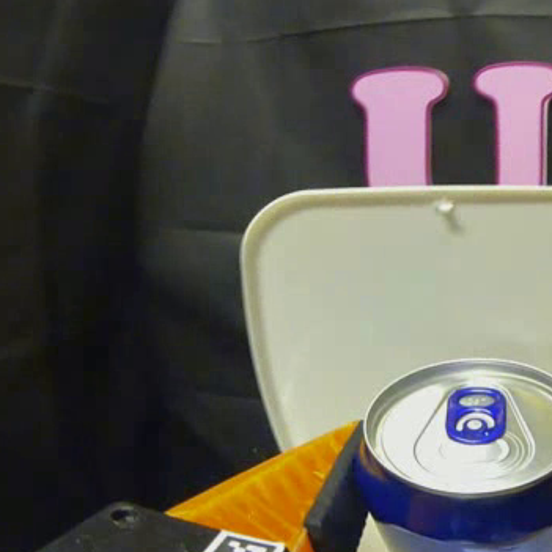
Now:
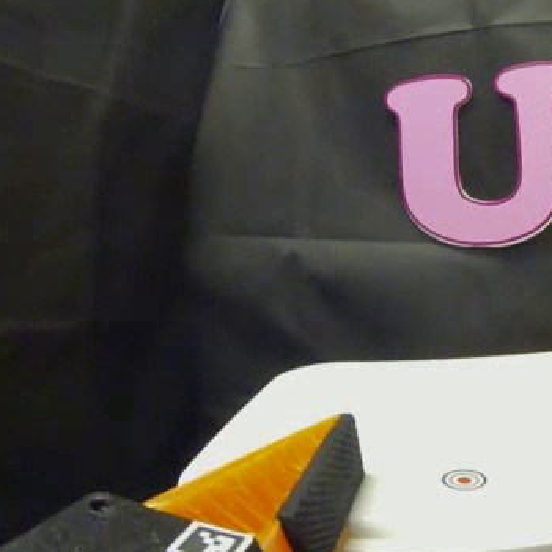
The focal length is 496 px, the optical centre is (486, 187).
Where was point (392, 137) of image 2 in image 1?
[358, 133]
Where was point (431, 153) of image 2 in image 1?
[401, 153]
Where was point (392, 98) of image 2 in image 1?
[359, 89]
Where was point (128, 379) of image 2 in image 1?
[90, 389]
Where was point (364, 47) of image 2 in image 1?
[329, 29]
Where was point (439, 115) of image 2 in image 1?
[411, 112]
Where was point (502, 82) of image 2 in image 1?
[483, 81]
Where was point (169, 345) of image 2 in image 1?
[127, 347]
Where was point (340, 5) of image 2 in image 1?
out of view
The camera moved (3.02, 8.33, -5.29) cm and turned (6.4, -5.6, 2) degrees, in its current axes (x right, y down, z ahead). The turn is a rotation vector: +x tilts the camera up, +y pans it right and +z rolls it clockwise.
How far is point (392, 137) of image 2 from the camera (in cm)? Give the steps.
Match in image 1: (358, 133)
Lens distortion: too large to triangulate
Depth by eye ≈ 73.9 cm
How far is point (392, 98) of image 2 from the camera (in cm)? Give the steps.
Match in image 1: (359, 89)
Lens distortion: too large to triangulate
Depth by eye ≈ 73.0 cm
